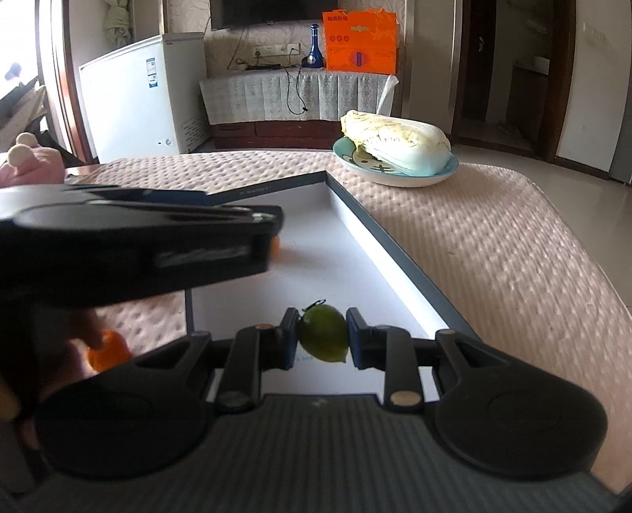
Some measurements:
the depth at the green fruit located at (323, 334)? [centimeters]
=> 12.4 centimeters
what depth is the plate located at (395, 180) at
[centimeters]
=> 38.7 centimeters
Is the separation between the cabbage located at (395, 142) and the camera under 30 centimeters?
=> no
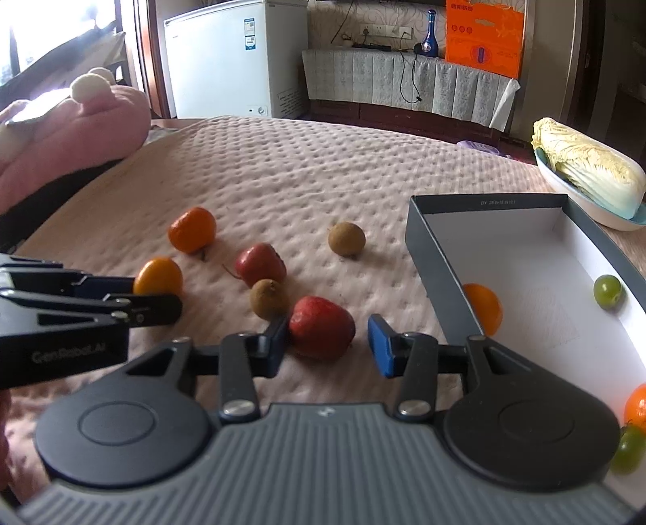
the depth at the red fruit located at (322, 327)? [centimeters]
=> 13.0 centimeters
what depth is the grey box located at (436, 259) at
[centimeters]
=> 16.7 centimeters
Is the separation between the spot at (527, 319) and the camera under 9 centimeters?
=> no
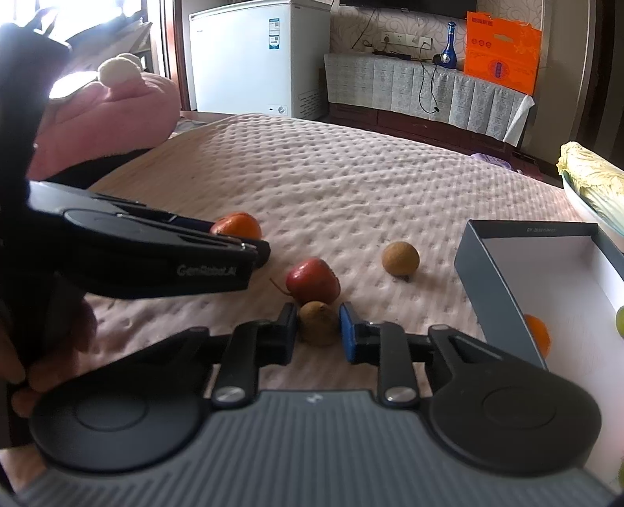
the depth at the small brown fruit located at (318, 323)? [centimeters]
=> 13.5 centimeters
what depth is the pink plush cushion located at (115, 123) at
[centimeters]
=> 27.9 centimeters
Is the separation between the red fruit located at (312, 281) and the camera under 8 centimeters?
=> no
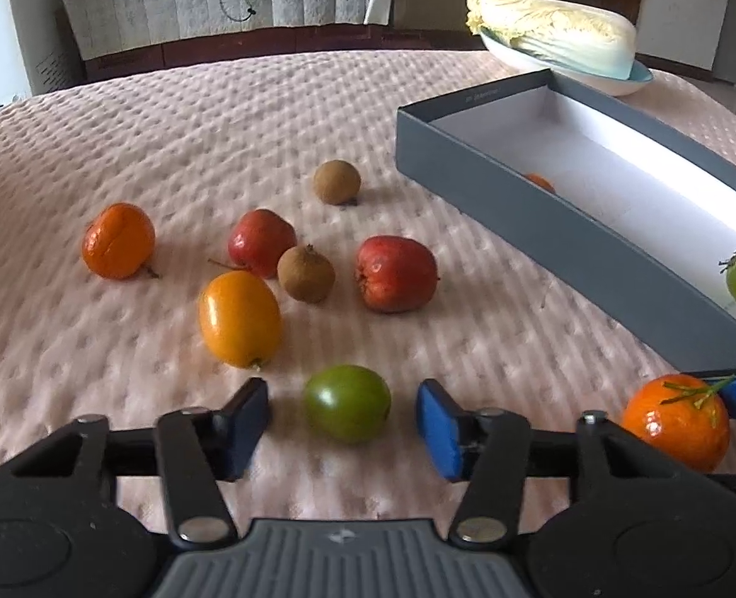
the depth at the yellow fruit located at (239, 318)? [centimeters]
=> 16.7 centimeters
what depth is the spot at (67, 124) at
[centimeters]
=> 34.3 centimeters
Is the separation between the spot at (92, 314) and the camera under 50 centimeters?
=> yes
